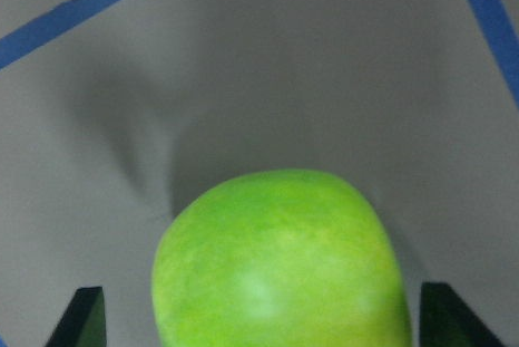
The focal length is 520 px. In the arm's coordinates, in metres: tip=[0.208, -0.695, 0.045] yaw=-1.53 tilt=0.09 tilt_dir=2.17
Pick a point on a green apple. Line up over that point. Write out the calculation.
Green apple: at (276, 276)
Going straight down, the gripper lands at: (259, 295)
Error right in the image ≈ 0.005 m
Error up in the image ≈ 0.012 m
Image right, in the arm's axes = (cos(yaw), sin(yaw)) = (cos(-1.53), sin(-1.53)) = (0.041, -0.999)
Image up, in the arm's axes = (-sin(yaw), cos(yaw)) = (0.999, 0.041)
Move = error right × image right + error up × image up = 0.005 × (0.041, -0.999) + 0.012 × (0.999, 0.041) = (0.012, -0.005) m
Target = tip + move = (0.208, -0.695) + (0.012, -0.005) = (0.220, -0.700) m
Length of the move = √(0.012² + (-0.005)²) = 0.013 m
Lined up to begin with (within 0.02 m)? 0.013 < 0.02, so yes
